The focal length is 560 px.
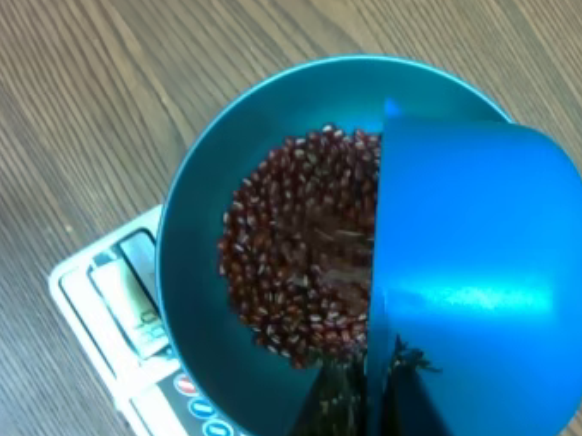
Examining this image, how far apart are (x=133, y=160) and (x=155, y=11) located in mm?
87

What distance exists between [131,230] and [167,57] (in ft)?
0.332

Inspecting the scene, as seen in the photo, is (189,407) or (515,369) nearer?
(515,369)

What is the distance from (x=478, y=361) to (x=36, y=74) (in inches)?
12.26

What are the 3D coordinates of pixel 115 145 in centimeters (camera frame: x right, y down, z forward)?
(-9.6, -4.2, 33.1)

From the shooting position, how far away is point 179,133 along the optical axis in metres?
0.330

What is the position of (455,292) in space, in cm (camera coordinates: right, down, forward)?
(2.8, 1.3, 9.3)

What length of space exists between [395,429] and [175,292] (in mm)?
178

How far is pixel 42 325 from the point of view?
332mm

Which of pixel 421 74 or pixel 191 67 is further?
pixel 191 67

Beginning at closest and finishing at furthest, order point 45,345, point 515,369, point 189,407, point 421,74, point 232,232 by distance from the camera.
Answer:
point 515,369 → point 421,74 → point 232,232 → point 189,407 → point 45,345

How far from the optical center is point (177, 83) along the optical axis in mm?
330

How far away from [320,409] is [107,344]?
0.264m

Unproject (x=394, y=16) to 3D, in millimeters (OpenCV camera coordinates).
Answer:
(63, -123, 327)

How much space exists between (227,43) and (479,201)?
26.2cm

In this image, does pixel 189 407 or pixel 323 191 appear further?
pixel 189 407

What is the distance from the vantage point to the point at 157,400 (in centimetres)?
31.4

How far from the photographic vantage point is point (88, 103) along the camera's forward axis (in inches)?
13.03

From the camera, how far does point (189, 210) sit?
0.799ft

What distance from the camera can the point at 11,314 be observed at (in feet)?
1.092

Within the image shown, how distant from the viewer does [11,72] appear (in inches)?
13.08

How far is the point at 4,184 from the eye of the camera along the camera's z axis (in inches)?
13.09

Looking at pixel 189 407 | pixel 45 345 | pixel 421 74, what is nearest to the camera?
pixel 421 74
